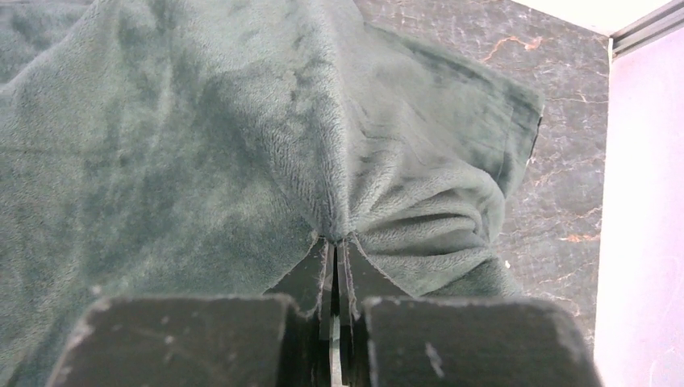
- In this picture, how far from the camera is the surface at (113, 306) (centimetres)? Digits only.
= 3
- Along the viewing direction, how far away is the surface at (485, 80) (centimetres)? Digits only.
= 47
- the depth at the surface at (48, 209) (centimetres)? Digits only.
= 26
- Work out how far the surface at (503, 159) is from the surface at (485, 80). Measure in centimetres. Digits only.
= 11
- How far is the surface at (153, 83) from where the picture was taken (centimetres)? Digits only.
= 29
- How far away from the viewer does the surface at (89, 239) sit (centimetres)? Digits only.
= 26
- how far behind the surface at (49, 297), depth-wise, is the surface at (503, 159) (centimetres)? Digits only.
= 21
